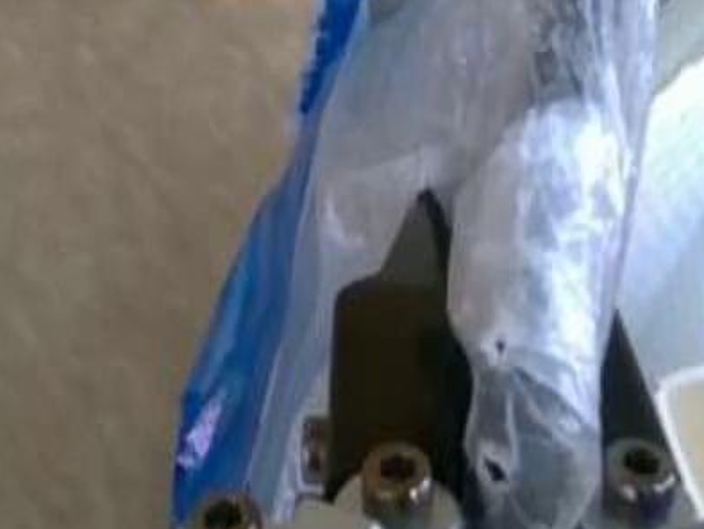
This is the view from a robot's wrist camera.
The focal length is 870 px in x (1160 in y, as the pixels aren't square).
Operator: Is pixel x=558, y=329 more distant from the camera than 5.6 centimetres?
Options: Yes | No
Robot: Yes
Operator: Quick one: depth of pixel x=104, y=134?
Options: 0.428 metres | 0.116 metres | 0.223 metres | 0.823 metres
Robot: 0.428 metres
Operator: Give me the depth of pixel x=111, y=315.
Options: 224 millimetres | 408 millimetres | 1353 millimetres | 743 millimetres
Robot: 408 millimetres
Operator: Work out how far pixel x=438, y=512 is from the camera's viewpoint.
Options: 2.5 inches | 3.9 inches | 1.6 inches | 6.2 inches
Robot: 3.9 inches
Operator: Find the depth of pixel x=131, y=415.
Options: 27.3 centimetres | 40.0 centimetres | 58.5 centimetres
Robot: 40.0 centimetres
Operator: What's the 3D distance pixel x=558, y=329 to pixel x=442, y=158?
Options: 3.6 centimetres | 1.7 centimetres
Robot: 3.6 centimetres
